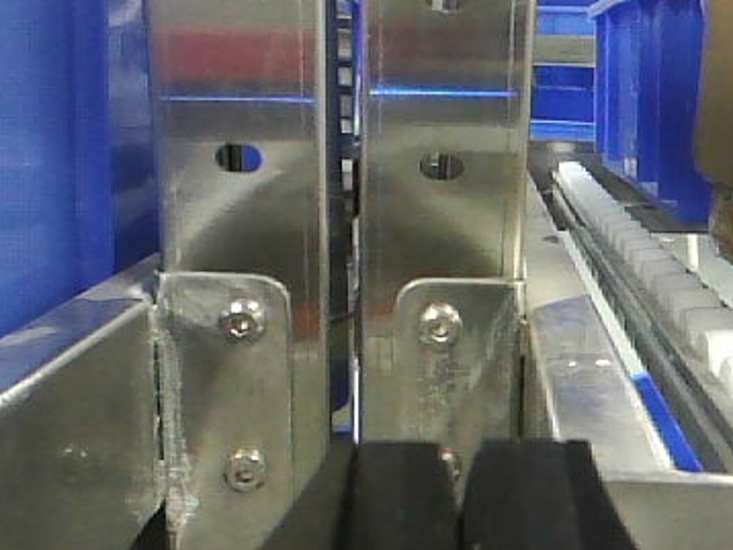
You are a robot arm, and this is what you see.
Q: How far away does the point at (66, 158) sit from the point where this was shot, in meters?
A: ~0.313 meters
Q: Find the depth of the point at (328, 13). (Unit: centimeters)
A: ~26.6 centimeters
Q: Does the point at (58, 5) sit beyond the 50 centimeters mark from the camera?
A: no
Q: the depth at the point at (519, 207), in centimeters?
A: ~28.3 centimeters
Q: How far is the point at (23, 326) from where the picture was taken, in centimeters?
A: ~30.2 centimeters
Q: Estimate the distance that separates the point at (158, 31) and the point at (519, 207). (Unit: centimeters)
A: ~10.9 centimeters
